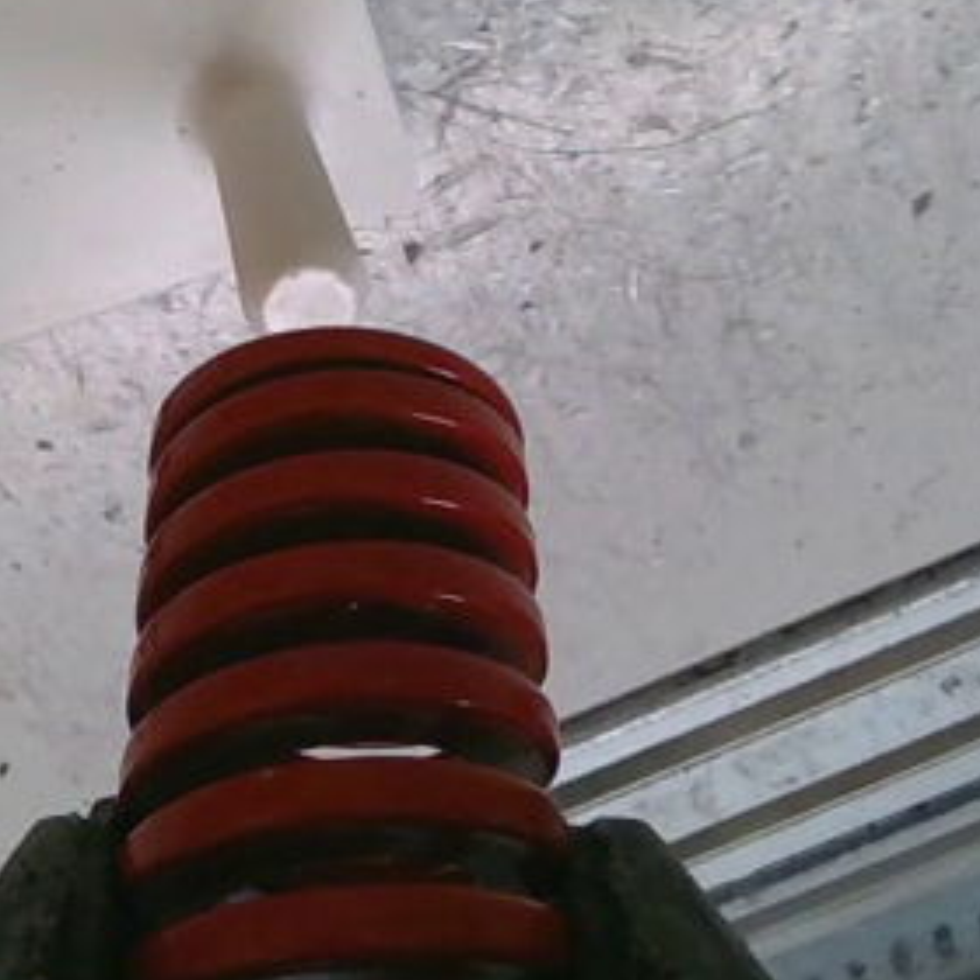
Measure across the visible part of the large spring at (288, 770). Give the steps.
True size ≈ 2.9 cm
Edges: (124, 770), (551, 770)
Apparent size = 551 - 124 = 427 px
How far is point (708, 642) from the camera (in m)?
0.275
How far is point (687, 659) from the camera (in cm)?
27.6
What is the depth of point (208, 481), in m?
0.103
